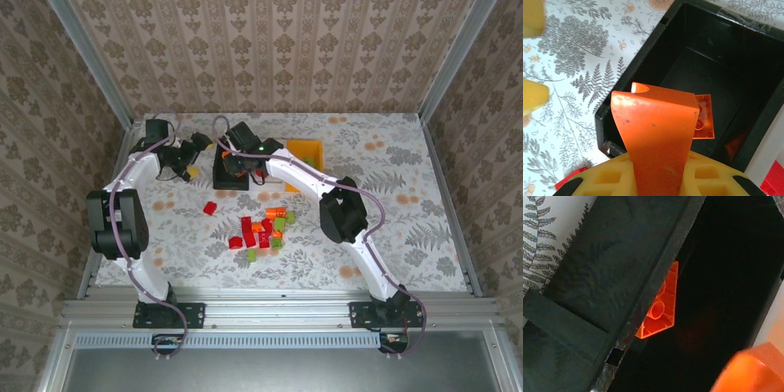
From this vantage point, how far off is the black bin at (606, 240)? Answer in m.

0.178m

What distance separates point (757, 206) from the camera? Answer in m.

0.212m

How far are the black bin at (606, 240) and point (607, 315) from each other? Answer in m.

0.045m

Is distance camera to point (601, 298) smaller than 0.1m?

no

